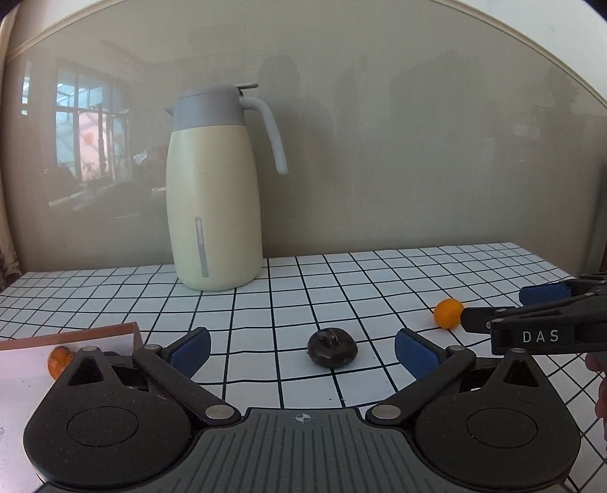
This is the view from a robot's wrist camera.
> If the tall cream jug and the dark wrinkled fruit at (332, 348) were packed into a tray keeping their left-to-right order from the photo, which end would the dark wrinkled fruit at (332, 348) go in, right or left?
right
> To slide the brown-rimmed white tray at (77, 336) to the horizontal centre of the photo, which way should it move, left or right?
right
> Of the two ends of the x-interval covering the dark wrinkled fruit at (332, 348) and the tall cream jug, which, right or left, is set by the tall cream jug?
left
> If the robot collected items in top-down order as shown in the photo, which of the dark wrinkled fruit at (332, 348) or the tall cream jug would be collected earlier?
the tall cream jug
